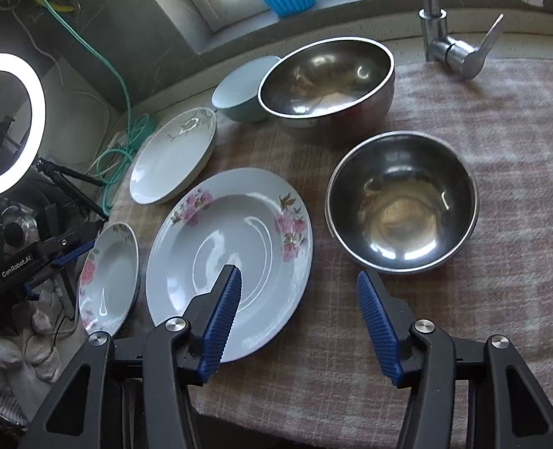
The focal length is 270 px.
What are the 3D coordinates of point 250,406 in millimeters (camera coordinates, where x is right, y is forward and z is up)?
(-27, 208, -167)

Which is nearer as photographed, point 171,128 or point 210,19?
point 171,128

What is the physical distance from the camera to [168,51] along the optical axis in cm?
47.5

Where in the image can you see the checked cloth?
(538, 189)

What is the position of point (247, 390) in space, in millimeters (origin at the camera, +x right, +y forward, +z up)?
(-29, 216, -153)

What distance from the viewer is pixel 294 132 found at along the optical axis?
0.807 ft

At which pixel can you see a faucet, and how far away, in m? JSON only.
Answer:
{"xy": [432, 12], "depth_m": 0.207}

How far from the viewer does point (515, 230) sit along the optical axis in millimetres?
163

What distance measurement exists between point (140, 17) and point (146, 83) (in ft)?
0.632

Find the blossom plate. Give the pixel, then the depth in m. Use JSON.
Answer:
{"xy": [228, 247], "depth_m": 0.281}

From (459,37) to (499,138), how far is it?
0.277 metres

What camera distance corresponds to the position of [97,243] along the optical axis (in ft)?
1.250

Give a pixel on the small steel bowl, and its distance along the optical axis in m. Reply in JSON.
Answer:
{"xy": [401, 201], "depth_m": 0.205}

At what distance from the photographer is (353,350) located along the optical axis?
0.633ft

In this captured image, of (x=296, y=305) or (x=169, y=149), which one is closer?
(x=296, y=305)

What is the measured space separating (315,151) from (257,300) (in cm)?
16.9

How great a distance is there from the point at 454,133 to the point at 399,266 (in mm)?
162

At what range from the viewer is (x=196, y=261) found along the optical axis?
0.291 meters

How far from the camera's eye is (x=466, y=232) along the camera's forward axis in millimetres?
140

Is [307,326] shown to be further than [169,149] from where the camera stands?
No

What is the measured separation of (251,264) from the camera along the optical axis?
25.7cm
